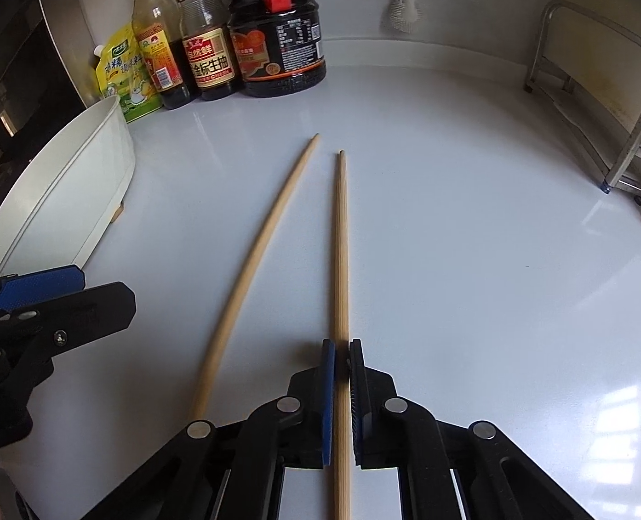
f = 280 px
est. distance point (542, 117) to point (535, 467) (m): 0.365
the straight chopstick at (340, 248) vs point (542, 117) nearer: straight chopstick at (340, 248)
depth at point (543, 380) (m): 0.100
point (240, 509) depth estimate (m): 0.039
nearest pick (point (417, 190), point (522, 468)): point (522, 468)
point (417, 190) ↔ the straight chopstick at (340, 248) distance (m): 0.068
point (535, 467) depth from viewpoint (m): 0.040
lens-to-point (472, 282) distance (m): 0.135
